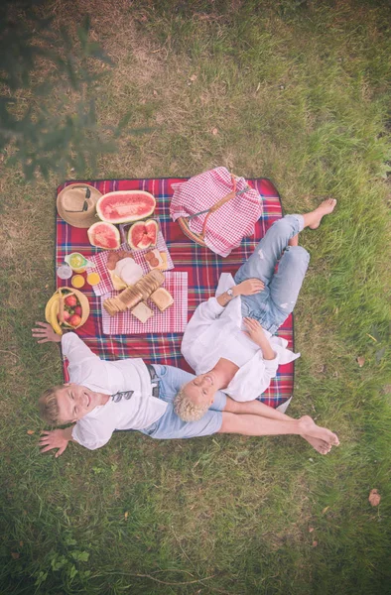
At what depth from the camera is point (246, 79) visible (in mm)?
5008

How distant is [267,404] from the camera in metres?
4.71

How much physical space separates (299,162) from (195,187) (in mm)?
1571

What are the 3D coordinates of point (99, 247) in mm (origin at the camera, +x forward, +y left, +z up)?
(4609, 1123, 588)

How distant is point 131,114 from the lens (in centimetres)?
498

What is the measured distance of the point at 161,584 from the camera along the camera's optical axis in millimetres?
4652

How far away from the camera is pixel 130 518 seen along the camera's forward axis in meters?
4.72

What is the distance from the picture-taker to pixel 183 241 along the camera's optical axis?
476 cm

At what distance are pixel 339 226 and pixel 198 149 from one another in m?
2.02

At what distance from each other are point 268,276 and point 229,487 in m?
2.61

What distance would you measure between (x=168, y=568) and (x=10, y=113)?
5919 millimetres

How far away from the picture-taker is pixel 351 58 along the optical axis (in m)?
5.04

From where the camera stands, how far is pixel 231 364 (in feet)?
14.0

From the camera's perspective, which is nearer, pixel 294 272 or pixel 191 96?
pixel 294 272

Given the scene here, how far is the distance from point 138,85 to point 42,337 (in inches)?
134

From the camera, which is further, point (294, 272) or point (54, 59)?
point (54, 59)

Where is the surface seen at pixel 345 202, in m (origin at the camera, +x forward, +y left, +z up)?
(4.90, -1.88, 1.18)

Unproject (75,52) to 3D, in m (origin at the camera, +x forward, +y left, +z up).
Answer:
(5.00, 1.52, 3.12)

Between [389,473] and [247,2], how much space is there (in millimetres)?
6135

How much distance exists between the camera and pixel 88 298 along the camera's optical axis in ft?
15.4
